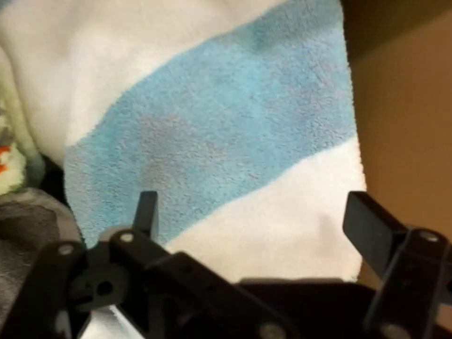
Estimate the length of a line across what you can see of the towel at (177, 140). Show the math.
True size ≈ 21.0 cm
Endpoints: (35, 140), (357, 140)
Apparent size = 357 - 35 = 322 px
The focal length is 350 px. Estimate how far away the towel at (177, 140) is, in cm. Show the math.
Depth = focal length · true size / apparent size = 350 · 21.0 / 322 = 22.8 cm
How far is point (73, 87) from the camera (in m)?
0.201
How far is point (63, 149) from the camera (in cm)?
21.9
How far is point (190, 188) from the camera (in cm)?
21.0
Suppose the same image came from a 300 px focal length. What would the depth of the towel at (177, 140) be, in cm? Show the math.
Depth = focal length · true size / apparent size = 300 · 21.0 / 322 = 19.6 cm
